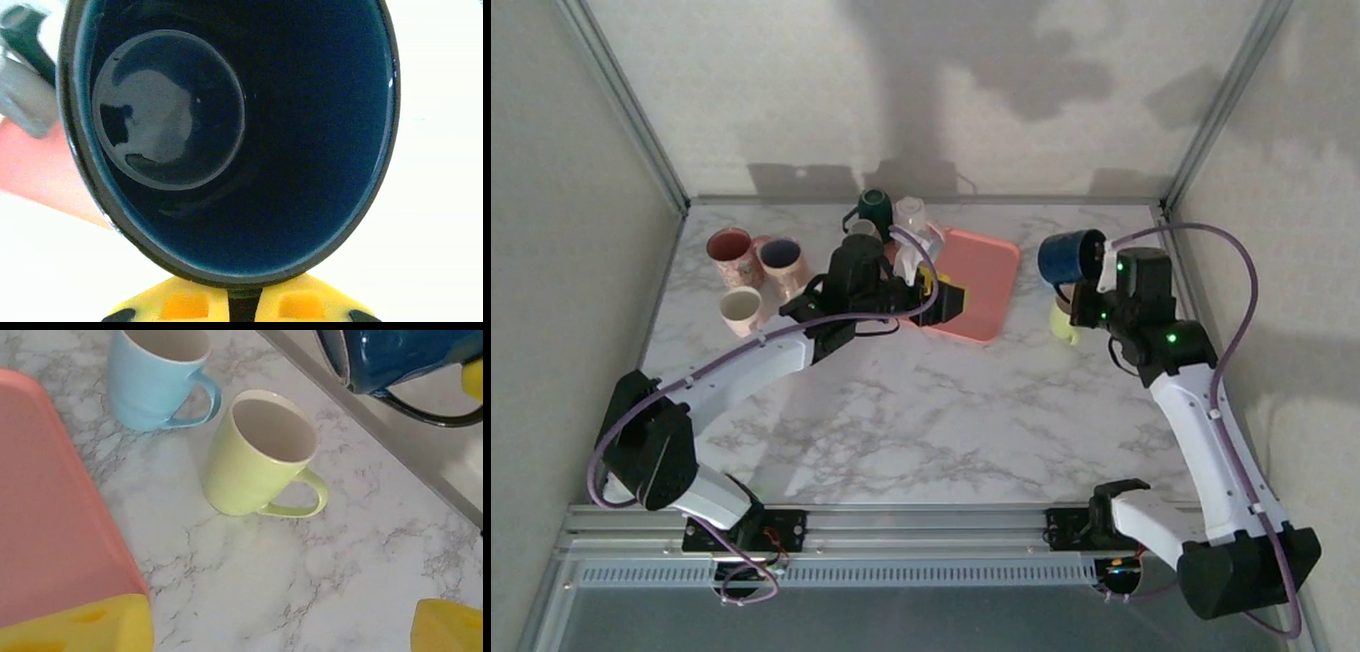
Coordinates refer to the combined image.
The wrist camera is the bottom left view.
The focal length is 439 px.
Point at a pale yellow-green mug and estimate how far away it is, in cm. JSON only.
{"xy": [251, 459], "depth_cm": 34.6}
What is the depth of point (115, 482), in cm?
38.6
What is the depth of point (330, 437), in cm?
56.9
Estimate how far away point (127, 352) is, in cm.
35.2
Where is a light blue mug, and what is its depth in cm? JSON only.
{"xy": [152, 362], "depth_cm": 35.1}
